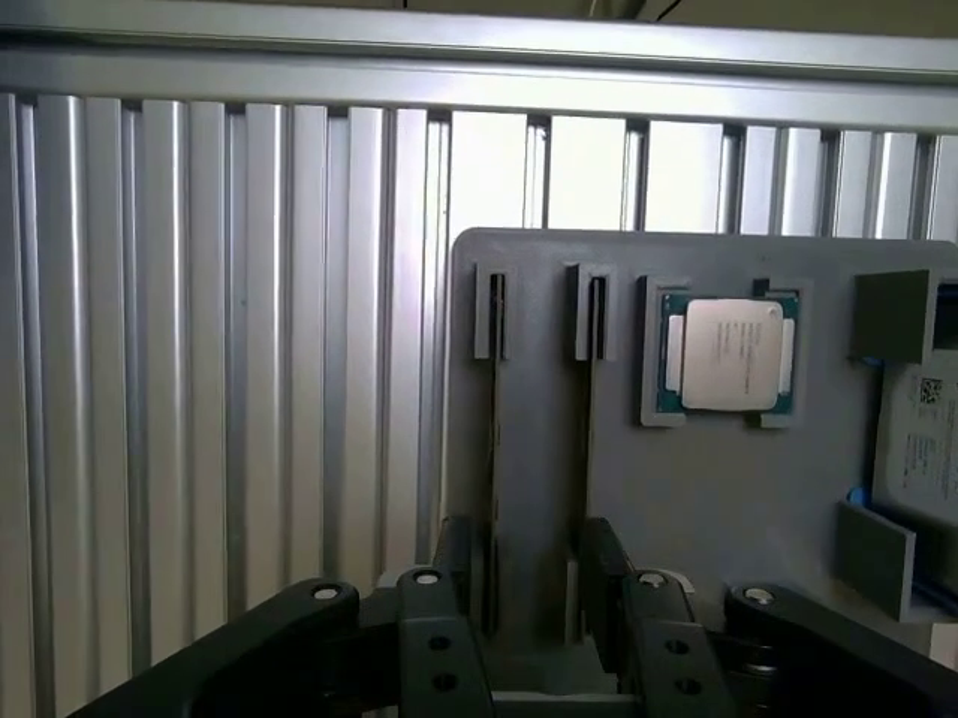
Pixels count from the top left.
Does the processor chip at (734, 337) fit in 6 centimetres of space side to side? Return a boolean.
True
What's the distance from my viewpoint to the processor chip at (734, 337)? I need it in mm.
220 millimetres or so.
